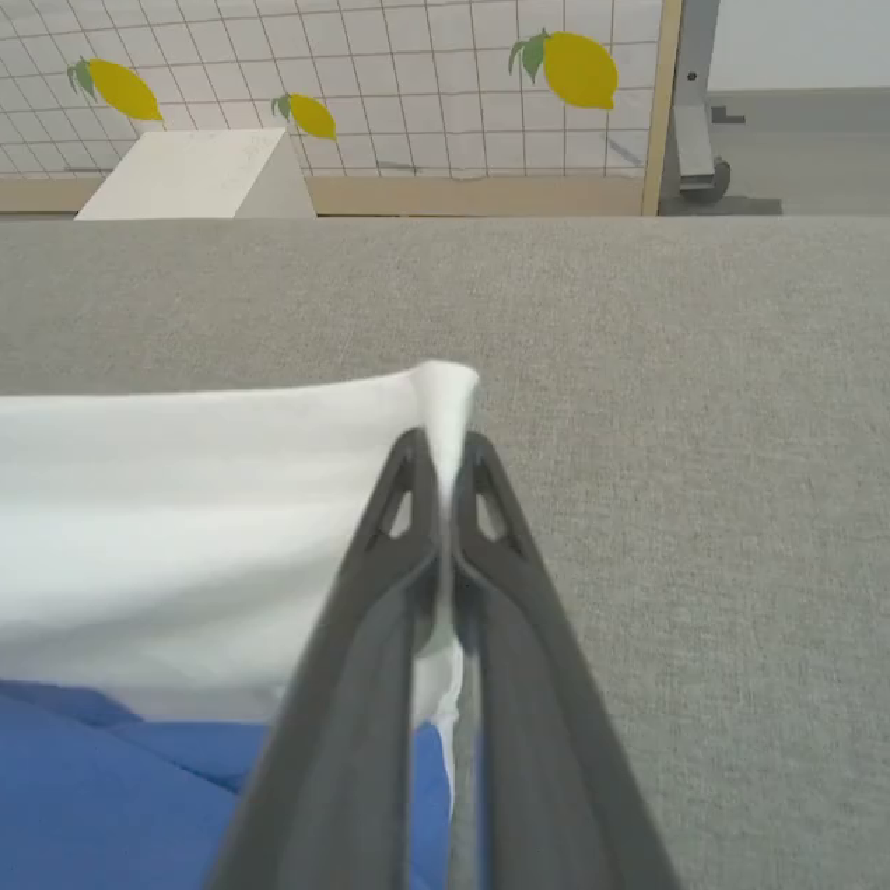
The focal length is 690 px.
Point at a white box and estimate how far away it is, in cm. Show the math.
Location: (196, 171)
Edge pixels: (110, 173), (301, 172)
Apparent span = √((301 - 110)² + (173 - 172)²) = 191 px
Actual span ≈ 25.1 cm
Depth = focal length × actual span / apparent span = 690 × 25.1 / 191 = 90.7 cm
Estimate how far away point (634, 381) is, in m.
0.281
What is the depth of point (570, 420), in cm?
27.2
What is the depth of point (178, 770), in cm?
18.7
